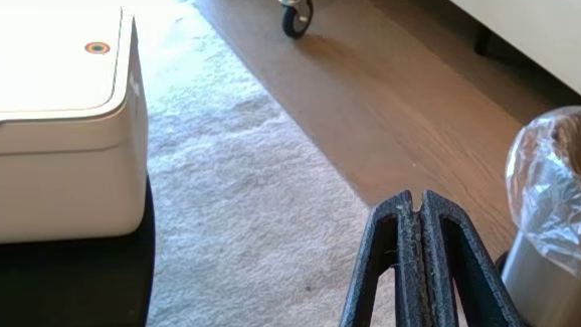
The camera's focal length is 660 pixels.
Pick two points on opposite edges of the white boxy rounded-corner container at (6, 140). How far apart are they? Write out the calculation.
True span: about 16.6 cm
Edge pixels: (6, 4), (6, 241)
Span in the image = 241 - 4 = 237 px
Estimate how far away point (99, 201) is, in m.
0.454
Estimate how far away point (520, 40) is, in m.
1.392
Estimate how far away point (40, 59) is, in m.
0.422
